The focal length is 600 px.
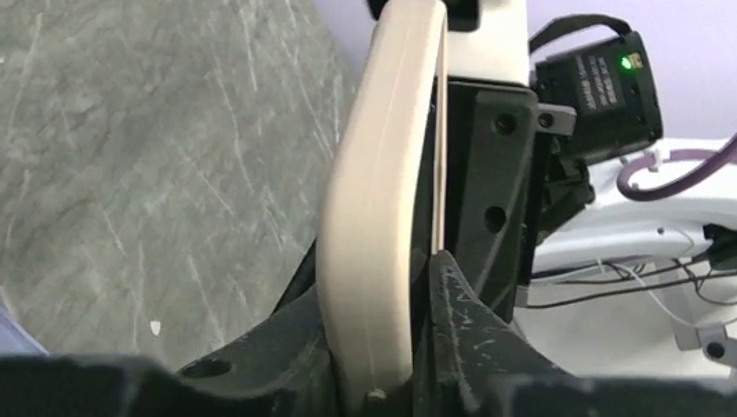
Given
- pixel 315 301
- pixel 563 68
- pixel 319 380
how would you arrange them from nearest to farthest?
pixel 319 380 → pixel 315 301 → pixel 563 68

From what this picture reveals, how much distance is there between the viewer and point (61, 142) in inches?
14.74

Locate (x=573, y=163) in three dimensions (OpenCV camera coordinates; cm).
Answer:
(11.0, -2.4, 30.9)

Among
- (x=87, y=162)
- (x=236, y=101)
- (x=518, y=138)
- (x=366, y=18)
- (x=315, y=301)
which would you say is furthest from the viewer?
(x=366, y=18)

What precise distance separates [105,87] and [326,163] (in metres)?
0.252

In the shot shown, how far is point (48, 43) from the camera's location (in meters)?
0.385

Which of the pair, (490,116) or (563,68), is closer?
(490,116)

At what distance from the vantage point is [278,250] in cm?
52.0

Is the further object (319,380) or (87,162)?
(87,162)

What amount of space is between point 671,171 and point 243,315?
32.5cm

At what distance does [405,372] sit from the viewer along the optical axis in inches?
3.42

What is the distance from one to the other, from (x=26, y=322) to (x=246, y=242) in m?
0.182

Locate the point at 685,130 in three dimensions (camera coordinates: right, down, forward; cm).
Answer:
(38.7, -9.5, 69.1)

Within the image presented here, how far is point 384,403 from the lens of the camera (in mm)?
90

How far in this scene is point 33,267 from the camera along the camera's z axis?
13.45 inches

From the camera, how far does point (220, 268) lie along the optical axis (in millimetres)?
456

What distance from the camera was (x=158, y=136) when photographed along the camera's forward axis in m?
0.441

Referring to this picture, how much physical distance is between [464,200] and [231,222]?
1.023 feet

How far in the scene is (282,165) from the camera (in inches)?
21.92

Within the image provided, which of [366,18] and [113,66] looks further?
[366,18]

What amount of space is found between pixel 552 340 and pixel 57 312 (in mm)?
968

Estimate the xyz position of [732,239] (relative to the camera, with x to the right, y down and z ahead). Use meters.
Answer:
(0.284, 0.025, 0.441)

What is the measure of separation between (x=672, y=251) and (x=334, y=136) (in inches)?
14.15
